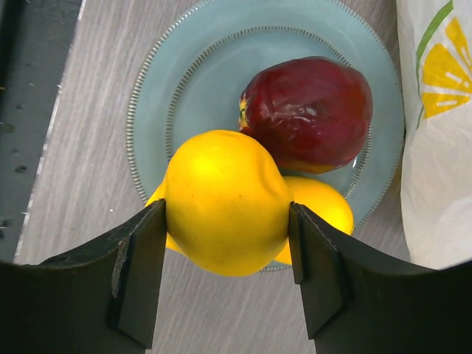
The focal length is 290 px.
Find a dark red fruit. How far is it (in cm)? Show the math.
Pixel: (306, 110)
Edges: (240, 115), (372, 115)
Span in pixels = 372 − 240 = 132 px
True span ≈ 8.2 cm
Depth = focal length × true span ÷ span in pixels = 290 × 8.2 ÷ 132 = 18.0 cm
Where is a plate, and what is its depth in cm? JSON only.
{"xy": [148, 96], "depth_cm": 19.9}
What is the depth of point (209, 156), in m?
0.130
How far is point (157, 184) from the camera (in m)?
0.213
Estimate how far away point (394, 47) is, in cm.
24.2
